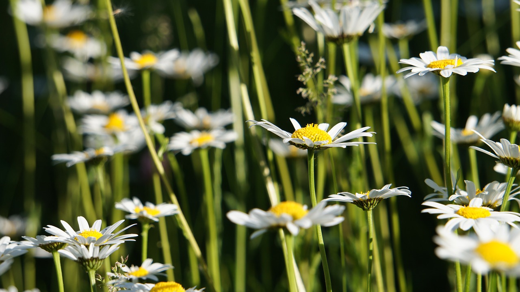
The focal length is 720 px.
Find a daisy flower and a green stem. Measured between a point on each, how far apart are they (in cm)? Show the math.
Daisy flower: pixel (316, 134), depth ≈ 27.8 cm
Green stem: pixel (318, 226), depth ≈ 26.5 cm
Difference across the image ≈ 3.4 cm
Depth difference = 27.8 - 26.5 = 1.3 cm
Distance = √(difference across the image² + depth difference²) = √(3.4² + 1.3²) = 3.6 cm
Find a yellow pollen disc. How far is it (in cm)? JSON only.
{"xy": [312, 133], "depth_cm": 27.8}
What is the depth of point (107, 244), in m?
0.27
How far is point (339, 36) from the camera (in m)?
0.33
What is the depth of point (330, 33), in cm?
33.3
